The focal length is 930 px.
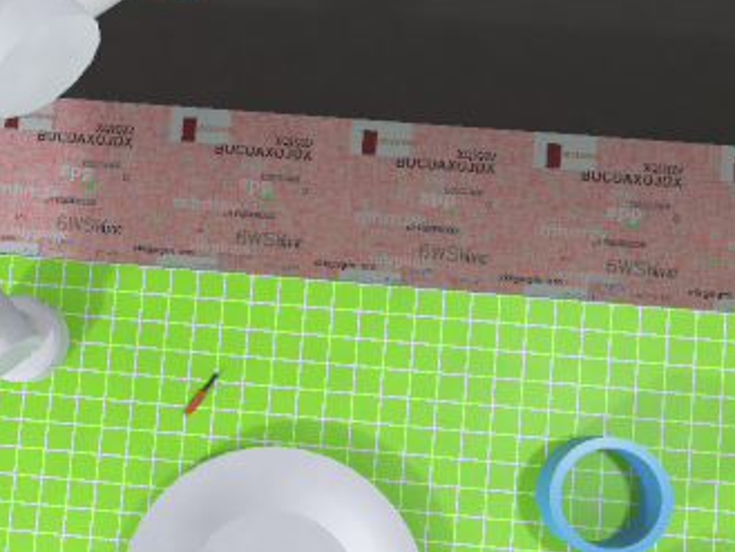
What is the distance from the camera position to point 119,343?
0.757 m

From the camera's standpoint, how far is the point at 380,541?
0.730 m

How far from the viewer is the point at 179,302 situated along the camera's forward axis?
765 mm

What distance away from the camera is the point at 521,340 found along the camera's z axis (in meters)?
0.773

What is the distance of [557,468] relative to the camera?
711 millimetres

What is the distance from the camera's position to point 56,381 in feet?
2.460

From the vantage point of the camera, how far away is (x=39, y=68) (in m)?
0.354

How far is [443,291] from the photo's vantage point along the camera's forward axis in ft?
2.548

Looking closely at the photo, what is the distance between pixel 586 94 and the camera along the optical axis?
4.342ft
